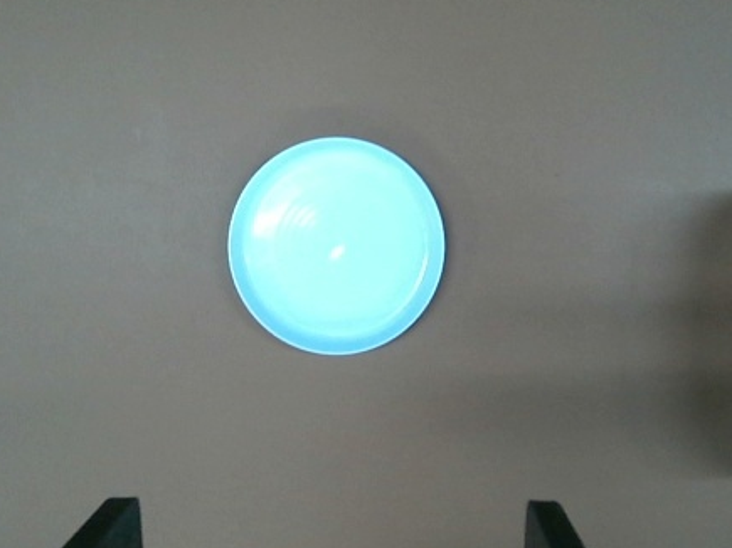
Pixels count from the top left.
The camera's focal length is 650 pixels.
* **end effector to the light blue plate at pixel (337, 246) axial:** 0.411 m
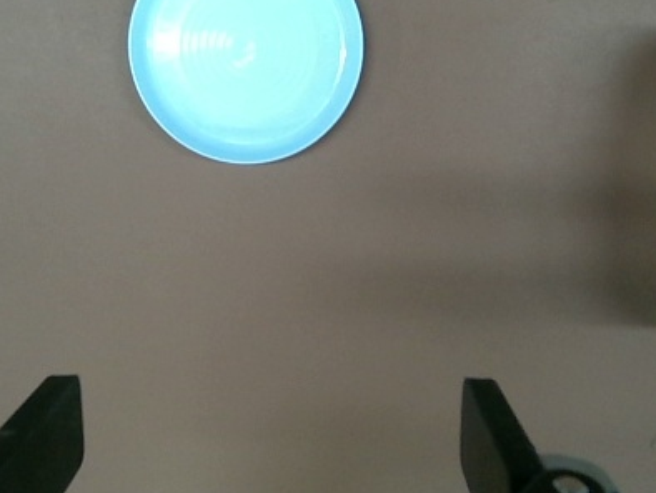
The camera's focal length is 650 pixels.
* **end effector to the light blue plate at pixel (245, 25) axial:** 0.366 m
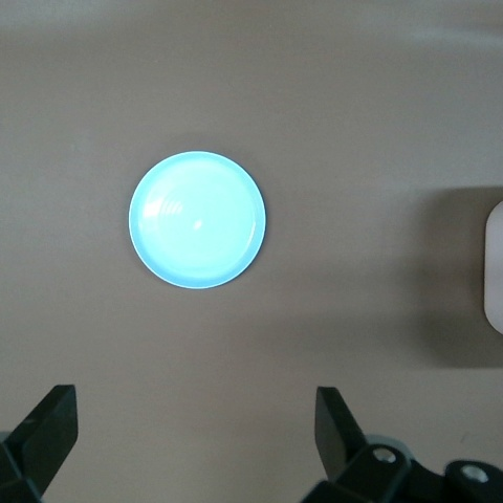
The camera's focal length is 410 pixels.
* **end effector to the light blue plate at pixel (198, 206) axial:** 0.405 m
